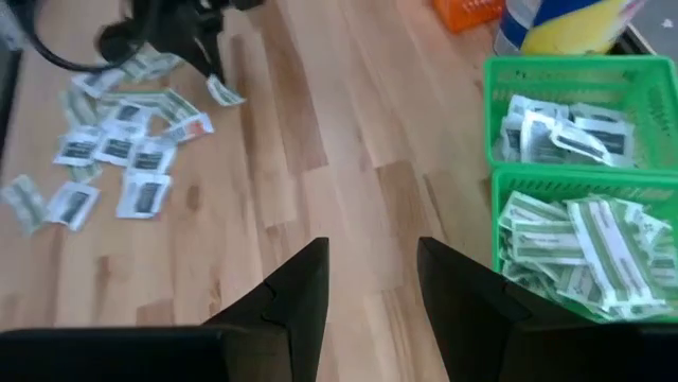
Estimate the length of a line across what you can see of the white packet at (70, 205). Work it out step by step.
Actual size ≈ 4.7 cm
Edges: (61, 222), (82, 184)
Apparent size = √((82 − 61)² + (222 − 184)²) = 43 px
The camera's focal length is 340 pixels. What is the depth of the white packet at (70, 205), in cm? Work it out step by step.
Distance from the camera = focal length × actual size / apparent size = 340 × 4.7 / 43 = 37.2 cm
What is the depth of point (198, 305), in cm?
32.7
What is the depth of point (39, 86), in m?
0.477
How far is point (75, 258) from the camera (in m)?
0.366
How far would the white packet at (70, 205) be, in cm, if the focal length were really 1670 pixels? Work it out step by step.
Distance from the camera = focal length × actual size / apparent size = 1670 × 4.7 / 43 = 182.5 cm
